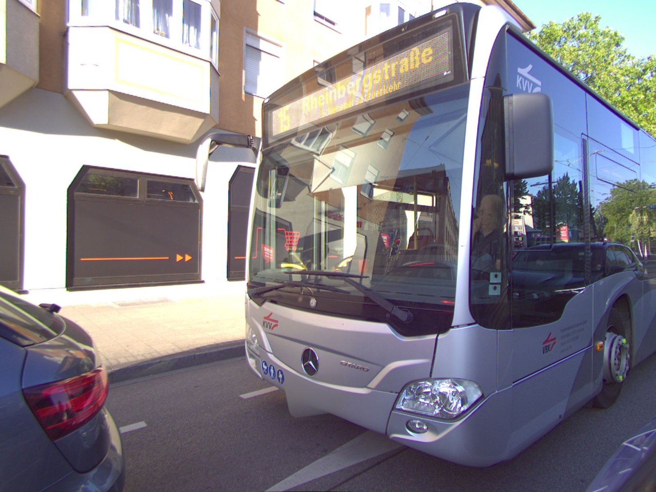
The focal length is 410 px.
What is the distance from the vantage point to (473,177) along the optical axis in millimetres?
2288

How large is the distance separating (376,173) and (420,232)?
2658 millimetres

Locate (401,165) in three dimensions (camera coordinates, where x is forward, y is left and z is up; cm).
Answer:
(287, -51, 54)

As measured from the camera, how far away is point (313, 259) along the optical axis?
4639 mm

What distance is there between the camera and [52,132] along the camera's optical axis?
760 cm

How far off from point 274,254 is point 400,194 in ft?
4.74

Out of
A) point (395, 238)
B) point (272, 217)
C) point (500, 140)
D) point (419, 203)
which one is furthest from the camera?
point (419, 203)

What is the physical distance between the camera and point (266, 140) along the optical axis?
400cm

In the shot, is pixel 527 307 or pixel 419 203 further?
pixel 527 307

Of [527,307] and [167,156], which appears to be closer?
[527,307]

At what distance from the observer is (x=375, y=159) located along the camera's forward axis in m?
3.03

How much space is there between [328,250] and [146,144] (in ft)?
20.6

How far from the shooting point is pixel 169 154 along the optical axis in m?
9.26

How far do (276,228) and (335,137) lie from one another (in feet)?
4.38

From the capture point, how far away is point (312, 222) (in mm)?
4722

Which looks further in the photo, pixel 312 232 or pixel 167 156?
pixel 167 156

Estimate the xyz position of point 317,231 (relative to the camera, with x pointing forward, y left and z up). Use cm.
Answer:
(468, 12, 16)

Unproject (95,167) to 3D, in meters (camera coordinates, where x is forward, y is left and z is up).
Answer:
(8.20, 4.83, 1.56)

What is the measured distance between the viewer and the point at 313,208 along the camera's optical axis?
15.8ft

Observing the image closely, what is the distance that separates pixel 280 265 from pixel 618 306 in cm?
356

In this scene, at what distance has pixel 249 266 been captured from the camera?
3.92 metres

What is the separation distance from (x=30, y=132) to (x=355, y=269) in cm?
743

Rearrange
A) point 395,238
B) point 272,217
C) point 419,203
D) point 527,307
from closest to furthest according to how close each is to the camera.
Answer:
point 395,238
point 272,217
point 419,203
point 527,307
